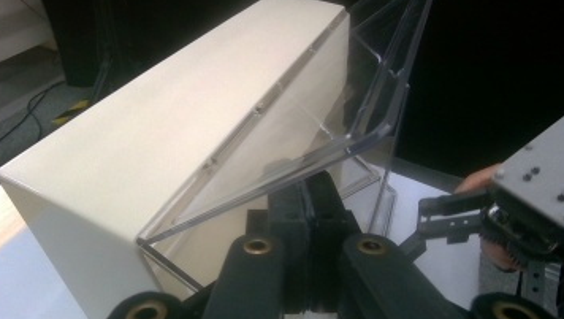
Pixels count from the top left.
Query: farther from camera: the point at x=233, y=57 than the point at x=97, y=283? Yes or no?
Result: yes
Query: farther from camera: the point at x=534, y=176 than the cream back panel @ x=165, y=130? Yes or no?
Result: yes
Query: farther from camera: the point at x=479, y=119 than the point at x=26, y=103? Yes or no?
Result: no
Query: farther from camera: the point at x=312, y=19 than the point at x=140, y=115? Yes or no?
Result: yes
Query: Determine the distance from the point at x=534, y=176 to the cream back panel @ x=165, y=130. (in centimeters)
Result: 23.0 centimeters
